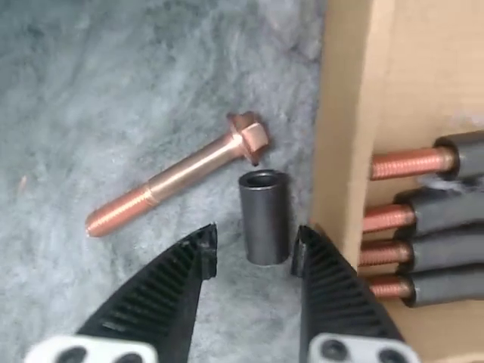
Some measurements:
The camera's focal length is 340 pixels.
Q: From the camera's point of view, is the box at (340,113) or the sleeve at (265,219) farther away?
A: The sleeve.
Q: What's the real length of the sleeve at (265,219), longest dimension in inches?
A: 1.4 inches.
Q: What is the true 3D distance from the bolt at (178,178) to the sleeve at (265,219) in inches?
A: 1.4 inches.
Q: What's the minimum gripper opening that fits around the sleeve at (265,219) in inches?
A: 0.7 inches.
